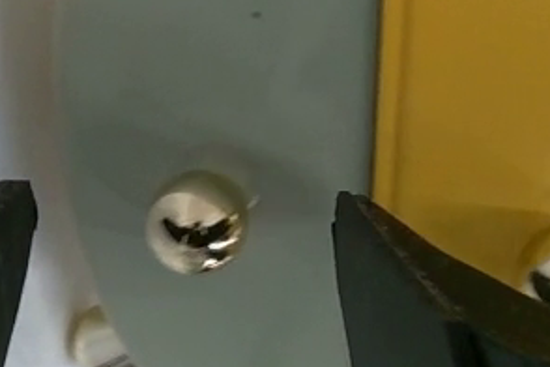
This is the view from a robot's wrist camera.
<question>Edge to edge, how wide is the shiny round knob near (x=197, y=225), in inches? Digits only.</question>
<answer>0.9</answer>
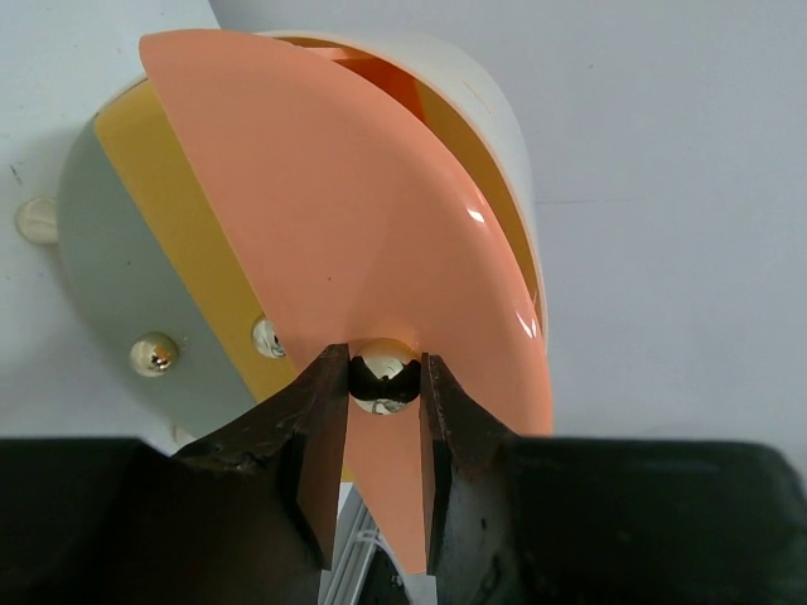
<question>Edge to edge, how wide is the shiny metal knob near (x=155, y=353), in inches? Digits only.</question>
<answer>1.0</answer>
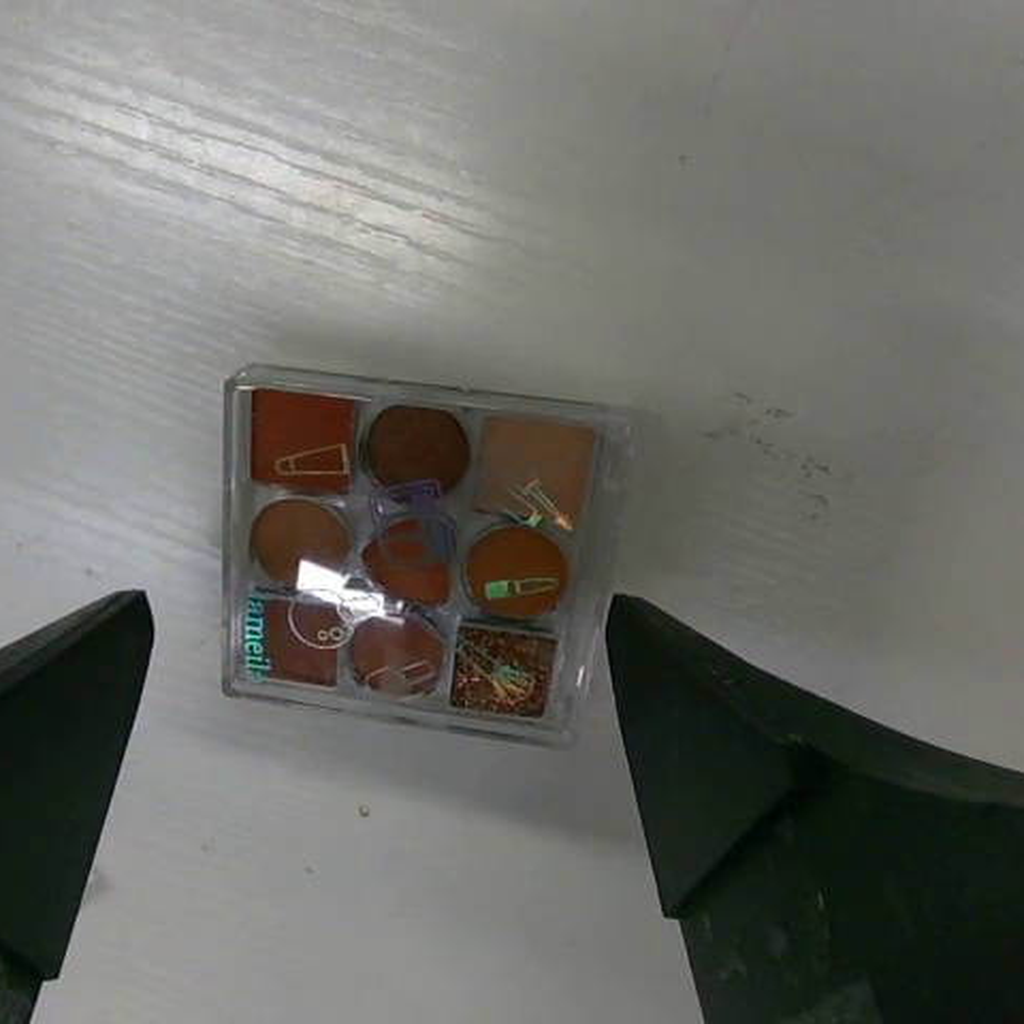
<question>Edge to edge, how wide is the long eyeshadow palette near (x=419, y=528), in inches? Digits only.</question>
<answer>2.9</answer>
